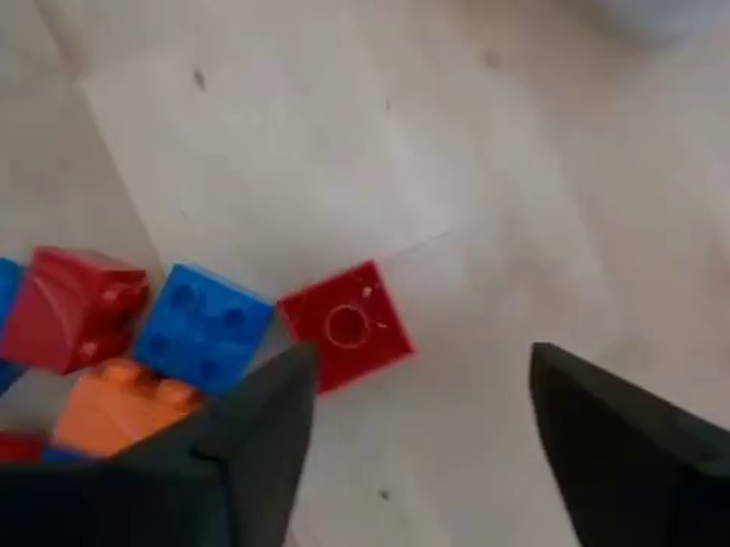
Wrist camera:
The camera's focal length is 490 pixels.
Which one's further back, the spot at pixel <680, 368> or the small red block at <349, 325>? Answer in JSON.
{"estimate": "spot at pixel <680, 368>"}
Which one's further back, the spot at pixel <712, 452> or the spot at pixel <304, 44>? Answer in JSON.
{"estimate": "spot at pixel <304, 44>"}
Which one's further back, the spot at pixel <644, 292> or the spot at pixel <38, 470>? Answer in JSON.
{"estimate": "spot at pixel <644, 292>"}
